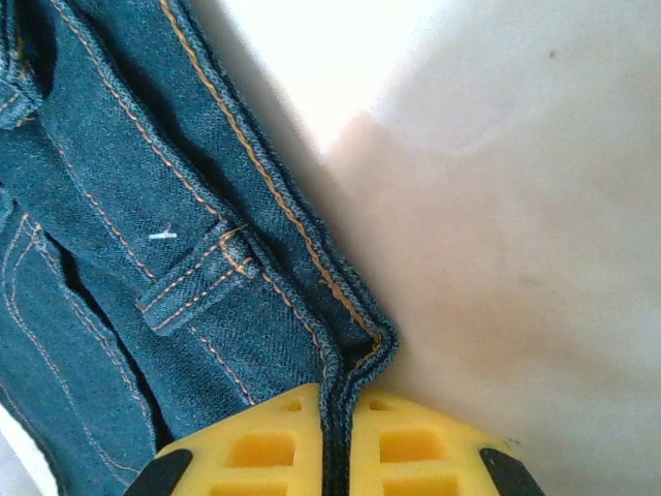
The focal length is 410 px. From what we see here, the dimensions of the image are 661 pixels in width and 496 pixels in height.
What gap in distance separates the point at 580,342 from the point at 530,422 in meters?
0.02

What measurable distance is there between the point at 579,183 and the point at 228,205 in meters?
0.06

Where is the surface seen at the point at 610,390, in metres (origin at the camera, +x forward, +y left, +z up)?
(0.061, -0.042, -0.021)

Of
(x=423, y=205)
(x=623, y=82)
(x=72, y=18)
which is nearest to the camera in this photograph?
(x=623, y=82)

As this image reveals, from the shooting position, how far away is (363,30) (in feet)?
0.20

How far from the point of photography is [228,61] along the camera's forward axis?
0.261 ft

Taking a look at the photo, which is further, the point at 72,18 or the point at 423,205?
the point at 72,18

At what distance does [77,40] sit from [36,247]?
86 millimetres

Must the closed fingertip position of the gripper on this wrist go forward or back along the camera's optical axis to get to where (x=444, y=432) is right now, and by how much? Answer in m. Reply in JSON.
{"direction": "back", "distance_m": 0.024}

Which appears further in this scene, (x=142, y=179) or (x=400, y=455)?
(x=142, y=179)

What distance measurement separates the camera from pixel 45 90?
106 millimetres

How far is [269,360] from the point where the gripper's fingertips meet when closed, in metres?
0.02

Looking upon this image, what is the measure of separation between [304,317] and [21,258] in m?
0.14

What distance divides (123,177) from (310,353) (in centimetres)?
6.2

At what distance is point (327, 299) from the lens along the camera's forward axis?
0.08m

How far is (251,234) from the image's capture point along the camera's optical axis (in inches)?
3.35

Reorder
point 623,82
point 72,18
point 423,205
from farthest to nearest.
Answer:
1. point 72,18
2. point 423,205
3. point 623,82

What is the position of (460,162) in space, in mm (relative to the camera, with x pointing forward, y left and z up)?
(61, -20, 14)

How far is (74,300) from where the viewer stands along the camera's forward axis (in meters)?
0.15

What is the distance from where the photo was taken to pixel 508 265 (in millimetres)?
63

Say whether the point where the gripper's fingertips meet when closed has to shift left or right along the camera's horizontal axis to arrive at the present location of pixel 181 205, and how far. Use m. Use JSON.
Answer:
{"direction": "left", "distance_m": 0.034}

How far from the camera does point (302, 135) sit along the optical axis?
0.250 ft

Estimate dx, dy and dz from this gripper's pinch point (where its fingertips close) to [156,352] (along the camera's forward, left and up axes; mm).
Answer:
(25, 52, 6)

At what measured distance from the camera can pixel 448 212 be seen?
6.5cm

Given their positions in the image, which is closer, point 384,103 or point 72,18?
point 384,103

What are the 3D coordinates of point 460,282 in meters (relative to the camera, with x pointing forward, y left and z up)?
(0.069, -0.022, -0.005)

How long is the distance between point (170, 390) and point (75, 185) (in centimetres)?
6.3
